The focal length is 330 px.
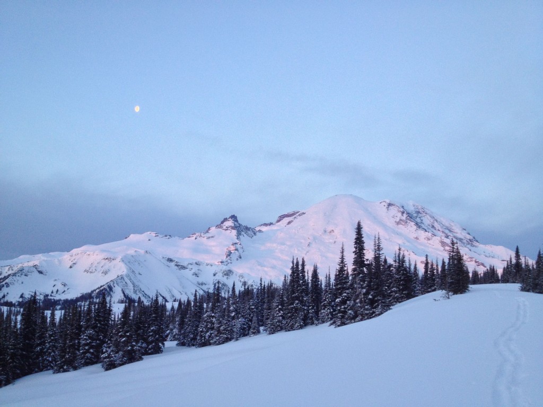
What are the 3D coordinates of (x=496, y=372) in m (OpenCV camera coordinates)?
(6.42, 4.83, 9.33)

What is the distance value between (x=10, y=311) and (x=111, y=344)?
27009 millimetres

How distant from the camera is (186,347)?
74.8 metres

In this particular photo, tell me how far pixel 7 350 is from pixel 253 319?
4506 centimetres

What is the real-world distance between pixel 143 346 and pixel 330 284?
37225mm

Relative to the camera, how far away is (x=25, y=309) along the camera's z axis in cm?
5722

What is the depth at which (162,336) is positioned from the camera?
6562cm

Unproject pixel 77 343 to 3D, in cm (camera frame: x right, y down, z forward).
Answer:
(-3309, 2395, 5588)

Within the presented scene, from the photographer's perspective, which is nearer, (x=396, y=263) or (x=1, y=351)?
(x=1, y=351)

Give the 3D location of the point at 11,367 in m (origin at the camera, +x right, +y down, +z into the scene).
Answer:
(-38.30, 24.21, 48.28)

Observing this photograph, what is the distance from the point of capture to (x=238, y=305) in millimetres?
74562

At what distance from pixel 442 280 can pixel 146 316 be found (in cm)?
6196

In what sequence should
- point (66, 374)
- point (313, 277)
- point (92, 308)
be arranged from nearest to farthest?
point (66, 374) < point (92, 308) < point (313, 277)

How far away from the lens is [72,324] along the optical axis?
5697cm

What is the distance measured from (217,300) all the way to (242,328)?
29.0ft

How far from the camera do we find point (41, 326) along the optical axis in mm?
56844

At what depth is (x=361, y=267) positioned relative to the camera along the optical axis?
4306cm

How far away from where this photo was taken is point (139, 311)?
2461 inches

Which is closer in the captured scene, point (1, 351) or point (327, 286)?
point (1, 351)

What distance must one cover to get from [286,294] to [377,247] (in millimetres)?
22312

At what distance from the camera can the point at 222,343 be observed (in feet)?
208

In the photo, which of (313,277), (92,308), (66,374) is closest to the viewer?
(66,374)

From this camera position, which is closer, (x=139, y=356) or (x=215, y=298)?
(x=139, y=356)
